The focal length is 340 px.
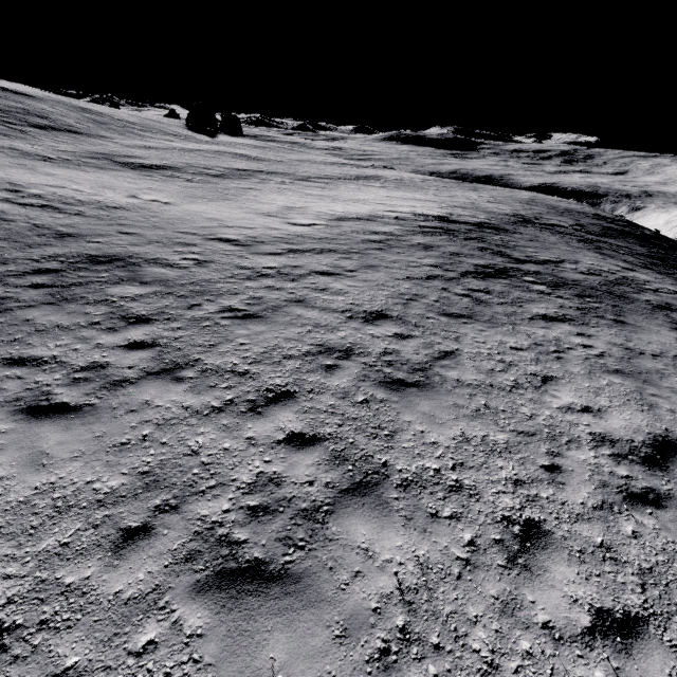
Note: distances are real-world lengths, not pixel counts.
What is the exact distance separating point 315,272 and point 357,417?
679cm

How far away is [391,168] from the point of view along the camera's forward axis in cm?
5738

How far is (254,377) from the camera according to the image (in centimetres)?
639

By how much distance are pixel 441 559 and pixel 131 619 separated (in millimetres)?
3234

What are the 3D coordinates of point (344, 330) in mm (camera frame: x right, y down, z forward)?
(142, -193, 8234)

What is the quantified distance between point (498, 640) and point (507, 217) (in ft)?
92.4

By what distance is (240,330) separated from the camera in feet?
25.5

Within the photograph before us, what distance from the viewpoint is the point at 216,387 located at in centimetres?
604

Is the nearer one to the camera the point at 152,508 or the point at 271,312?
the point at 152,508

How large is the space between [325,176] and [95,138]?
23631mm

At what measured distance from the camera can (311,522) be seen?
4.12 m

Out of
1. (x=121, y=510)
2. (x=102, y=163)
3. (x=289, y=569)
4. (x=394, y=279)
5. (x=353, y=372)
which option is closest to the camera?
(x=289, y=569)

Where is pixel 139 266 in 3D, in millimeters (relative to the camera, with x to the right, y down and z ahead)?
(-6061, -2203, 10289)

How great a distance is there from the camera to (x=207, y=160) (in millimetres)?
34312

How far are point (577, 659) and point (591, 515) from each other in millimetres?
1931

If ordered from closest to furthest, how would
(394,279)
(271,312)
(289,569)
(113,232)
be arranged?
1. (289,569)
2. (271,312)
3. (394,279)
4. (113,232)

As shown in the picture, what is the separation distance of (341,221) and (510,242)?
380 inches

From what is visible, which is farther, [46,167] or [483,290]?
[46,167]

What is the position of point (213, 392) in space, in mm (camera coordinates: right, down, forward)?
(-2189, 951, 5910)

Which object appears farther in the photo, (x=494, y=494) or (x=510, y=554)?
(x=494, y=494)

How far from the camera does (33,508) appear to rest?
3.96 m

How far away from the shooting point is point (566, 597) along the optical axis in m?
3.73

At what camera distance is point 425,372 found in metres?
7.12
